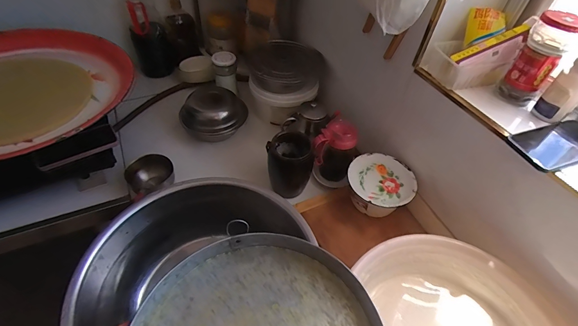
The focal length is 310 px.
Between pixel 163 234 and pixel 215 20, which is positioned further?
pixel 215 20

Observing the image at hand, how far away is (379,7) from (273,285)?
1.524ft

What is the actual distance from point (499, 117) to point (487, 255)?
268mm

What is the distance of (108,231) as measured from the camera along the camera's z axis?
0.52 meters

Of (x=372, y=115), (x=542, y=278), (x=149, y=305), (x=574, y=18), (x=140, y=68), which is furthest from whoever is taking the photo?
(x=140, y=68)

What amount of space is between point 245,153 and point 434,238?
52.3cm

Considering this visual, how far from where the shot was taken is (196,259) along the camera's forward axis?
0.46 metres

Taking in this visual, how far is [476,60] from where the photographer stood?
1.774 ft

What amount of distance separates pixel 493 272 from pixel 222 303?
0.45 meters

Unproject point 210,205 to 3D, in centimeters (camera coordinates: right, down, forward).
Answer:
(-15.5, 8.5, 61.4)

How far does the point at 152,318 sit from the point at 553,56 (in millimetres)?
728

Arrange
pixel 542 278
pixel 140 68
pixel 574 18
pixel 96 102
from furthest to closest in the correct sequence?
pixel 140 68
pixel 96 102
pixel 542 278
pixel 574 18

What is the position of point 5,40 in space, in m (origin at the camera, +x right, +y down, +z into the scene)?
(-0.801, -0.345, 0.873)

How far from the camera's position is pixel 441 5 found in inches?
21.62

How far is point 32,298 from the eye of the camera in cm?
99.9

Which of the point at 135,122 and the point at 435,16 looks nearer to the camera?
the point at 435,16

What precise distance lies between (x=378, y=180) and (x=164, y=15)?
36.52 inches

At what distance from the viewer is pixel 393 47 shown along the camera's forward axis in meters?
0.65

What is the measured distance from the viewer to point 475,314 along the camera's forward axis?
0.53 metres

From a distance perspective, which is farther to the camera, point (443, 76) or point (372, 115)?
point (372, 115)

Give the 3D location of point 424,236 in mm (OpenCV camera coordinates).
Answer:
(236, 128, 538)

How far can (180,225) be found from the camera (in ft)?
1.99

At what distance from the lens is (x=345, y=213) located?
73.0 cm
